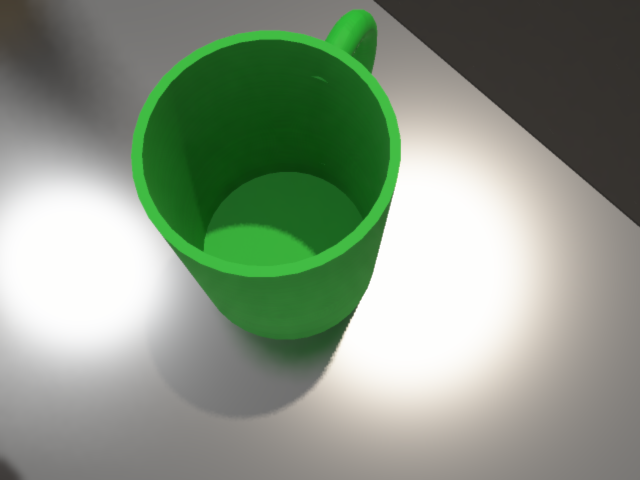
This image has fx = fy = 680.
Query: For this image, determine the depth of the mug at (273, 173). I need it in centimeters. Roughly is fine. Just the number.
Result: 29
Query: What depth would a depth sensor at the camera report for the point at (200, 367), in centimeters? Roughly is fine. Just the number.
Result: 27
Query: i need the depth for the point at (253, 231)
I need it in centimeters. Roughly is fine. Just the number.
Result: 28
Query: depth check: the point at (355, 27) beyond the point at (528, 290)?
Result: no
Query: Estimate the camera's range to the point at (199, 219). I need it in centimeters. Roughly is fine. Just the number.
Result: 26
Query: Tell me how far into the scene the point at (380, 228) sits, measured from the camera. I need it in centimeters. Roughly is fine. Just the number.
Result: 20
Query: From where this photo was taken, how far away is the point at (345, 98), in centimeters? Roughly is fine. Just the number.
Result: 21
